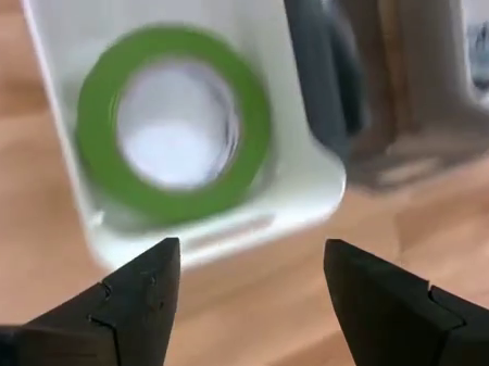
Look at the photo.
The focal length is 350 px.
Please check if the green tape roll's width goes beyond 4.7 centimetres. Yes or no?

Yes.

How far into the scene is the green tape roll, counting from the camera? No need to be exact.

21 centimetres.

